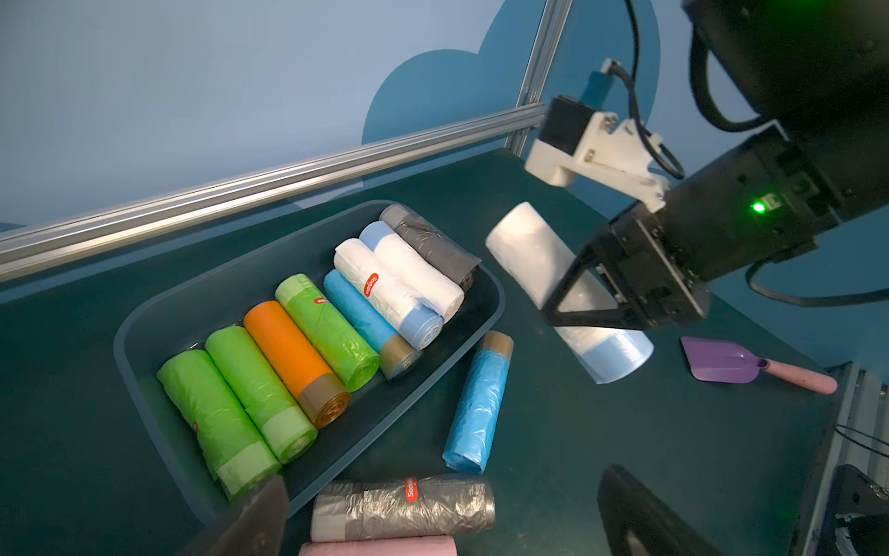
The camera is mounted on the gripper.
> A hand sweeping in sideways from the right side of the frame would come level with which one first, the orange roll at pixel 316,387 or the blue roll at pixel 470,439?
the blue roll
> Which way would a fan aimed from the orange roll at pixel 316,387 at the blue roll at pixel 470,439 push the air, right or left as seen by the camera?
right
